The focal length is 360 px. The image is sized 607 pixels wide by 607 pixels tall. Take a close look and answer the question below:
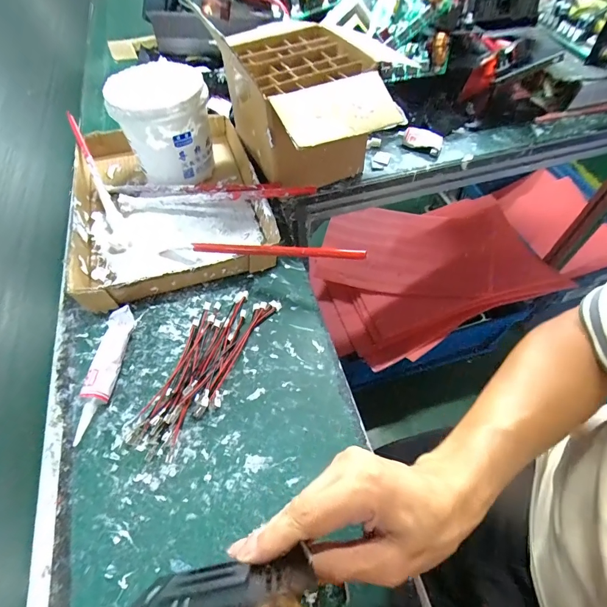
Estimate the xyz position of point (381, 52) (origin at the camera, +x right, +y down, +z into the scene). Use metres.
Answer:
(0.114, -0.367, 0.529)

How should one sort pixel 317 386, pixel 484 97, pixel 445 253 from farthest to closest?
1. pixel 445 253
2. pixel 484 97
3. pixel 317 386

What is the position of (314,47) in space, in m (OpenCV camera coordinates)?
(0.014, -0.345, 0.488)

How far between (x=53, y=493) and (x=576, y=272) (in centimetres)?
128.5

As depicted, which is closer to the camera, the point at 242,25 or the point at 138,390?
the point at 138,390

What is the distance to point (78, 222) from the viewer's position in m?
0.46

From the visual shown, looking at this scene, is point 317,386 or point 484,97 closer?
point 317,386

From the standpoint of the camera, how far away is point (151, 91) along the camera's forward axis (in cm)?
46.1

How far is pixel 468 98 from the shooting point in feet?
1.97

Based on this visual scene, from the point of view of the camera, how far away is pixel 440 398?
1.14m

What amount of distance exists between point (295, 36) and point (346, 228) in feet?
1.93

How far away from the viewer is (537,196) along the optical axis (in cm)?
125.6

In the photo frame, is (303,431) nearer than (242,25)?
Yes

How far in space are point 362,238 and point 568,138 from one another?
58.9 cm

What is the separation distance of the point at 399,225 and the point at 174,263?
2.505 feet

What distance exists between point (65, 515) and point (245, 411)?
0.548ft

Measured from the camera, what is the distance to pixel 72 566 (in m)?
0.28

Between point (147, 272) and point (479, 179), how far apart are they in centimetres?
52.9

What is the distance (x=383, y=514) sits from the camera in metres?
0.20

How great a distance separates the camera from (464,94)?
59.9 cm

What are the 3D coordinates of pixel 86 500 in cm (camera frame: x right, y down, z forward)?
(-18.5, 16.7, 30.8)

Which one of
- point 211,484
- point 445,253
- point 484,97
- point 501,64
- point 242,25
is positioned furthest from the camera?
point 445,253

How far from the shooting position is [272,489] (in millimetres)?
311
